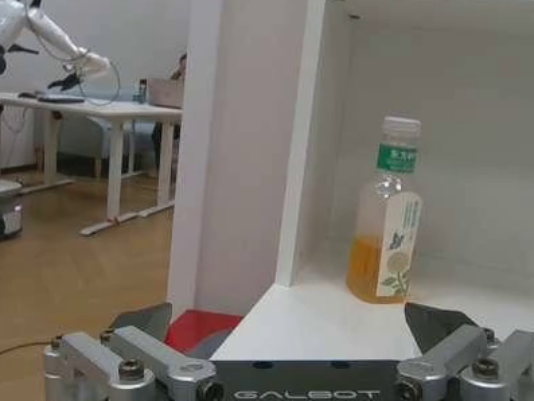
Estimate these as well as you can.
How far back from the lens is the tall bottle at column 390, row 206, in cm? 55.9 cm
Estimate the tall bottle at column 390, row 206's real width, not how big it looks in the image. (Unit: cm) 6.4 cm
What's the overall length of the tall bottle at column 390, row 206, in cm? 20.0 cm
